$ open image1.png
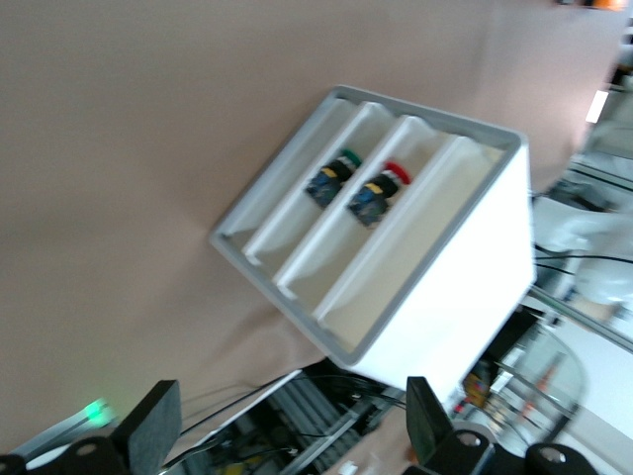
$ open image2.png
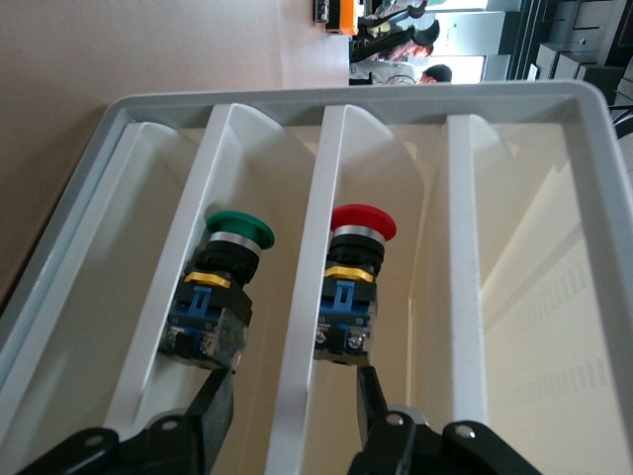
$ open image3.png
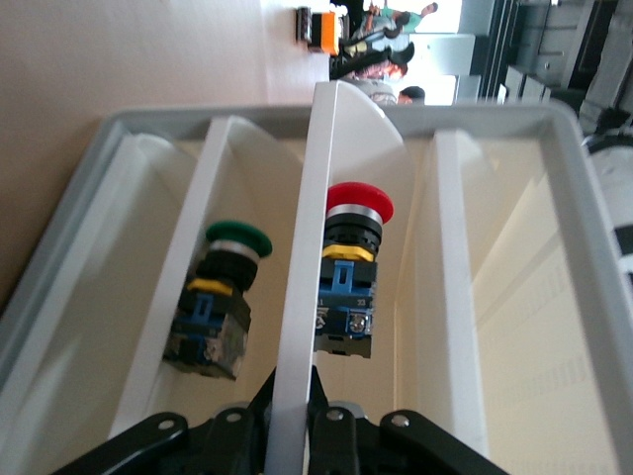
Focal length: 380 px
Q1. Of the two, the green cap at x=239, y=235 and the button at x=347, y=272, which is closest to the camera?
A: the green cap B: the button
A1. B: the button

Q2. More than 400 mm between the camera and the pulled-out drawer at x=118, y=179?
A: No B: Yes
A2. A: No

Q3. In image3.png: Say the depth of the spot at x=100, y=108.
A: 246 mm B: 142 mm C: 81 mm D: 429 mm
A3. A: 246 mm

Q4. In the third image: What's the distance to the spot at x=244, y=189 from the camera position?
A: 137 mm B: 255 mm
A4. B: 255 mm

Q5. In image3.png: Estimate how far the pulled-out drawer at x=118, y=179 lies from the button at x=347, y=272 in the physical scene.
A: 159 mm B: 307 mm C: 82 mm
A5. A: 159 mm

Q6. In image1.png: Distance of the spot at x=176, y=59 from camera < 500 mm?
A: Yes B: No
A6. A: Yes

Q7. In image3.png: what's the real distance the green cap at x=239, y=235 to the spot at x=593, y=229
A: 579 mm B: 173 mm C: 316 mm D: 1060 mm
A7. B: 173 mm

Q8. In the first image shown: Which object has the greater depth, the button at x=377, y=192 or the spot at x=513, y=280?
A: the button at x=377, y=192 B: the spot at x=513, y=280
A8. B: the spot at x=513, y=280

